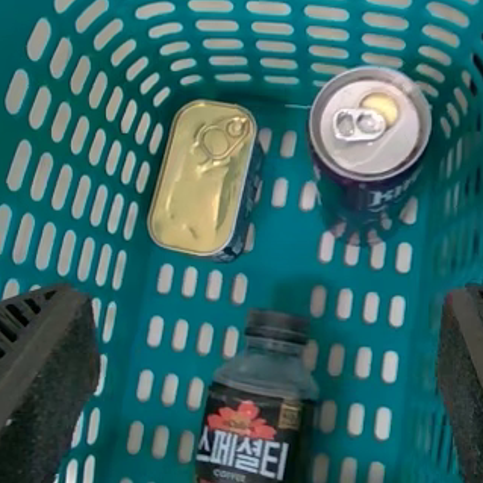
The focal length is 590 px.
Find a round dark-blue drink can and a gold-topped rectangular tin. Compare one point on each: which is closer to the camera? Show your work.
Round dark-blue drink can: at (368, 143), depth: about 26.7 cm
Gold-topped rectangular tin: at (194, 179), depth: about 38.0 cm
Compare the depths: 26.7 < 38.0
Closer: round dark-blue drink can
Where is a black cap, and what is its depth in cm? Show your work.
Location: (277, 327)
Edge pixels: (247, 320), (307, 331)
Size in the image = sqrt((307 - 247)^2 + (331 - 320)^2) = 61 px
Real size: about 3.7 cm
Distance = focal length * real size / size in the image = 590 * 3.7 / 61 = 35.8 cm
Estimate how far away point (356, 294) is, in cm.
40.8
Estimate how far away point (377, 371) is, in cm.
39.7
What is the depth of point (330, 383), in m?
0.40
